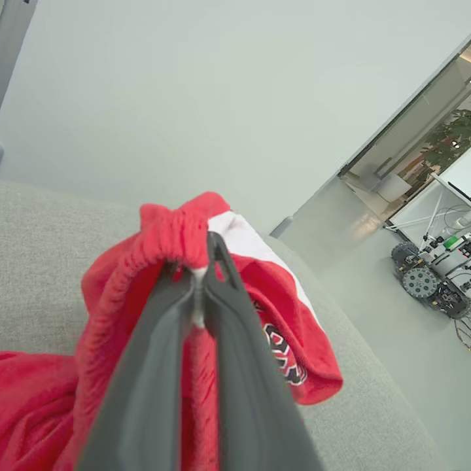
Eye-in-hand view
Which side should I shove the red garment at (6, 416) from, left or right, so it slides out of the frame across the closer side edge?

right

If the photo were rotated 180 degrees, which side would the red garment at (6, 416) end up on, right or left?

right

